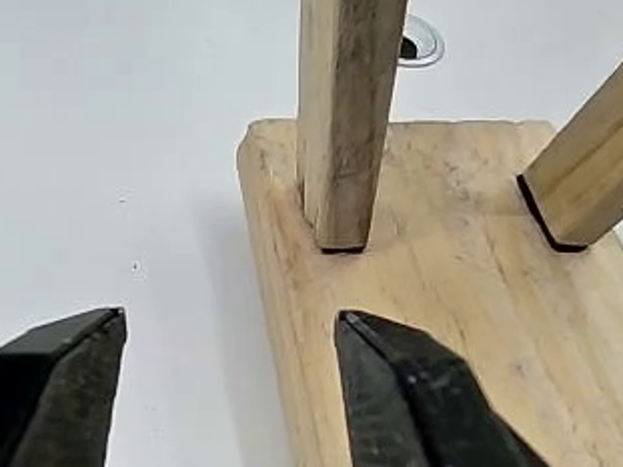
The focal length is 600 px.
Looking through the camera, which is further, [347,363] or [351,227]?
[351,227]

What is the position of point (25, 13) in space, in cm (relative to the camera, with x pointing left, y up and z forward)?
(15.8, 12.1, 33.4)

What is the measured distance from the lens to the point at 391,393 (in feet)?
0.232

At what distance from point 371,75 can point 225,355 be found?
0.374 feet

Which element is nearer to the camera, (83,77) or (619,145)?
(619,145)

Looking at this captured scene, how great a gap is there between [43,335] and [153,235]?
0.584 feet

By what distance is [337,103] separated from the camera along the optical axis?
164mm

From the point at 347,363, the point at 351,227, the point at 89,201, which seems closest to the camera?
the point at 347,363

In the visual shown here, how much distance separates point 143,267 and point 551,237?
154 mm

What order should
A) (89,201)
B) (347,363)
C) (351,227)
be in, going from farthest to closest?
(89,201) > (351,227) > (347,363)

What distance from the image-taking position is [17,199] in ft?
0.817

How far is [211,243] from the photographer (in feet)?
0.840

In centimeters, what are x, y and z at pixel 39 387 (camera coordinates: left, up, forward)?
(3.1, -1.7, 6.4)

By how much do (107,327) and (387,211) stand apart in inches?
5.80

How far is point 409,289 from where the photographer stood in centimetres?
20.0

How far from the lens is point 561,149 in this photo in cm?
22.6

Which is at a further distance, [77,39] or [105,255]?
[77,39]

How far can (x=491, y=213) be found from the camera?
232 millimetres

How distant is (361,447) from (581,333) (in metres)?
0.145

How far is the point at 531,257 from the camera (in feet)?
0.726

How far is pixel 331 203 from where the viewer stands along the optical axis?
18.8 centimetres

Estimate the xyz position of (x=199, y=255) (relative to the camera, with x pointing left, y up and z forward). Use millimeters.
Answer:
(47, -9, 250)
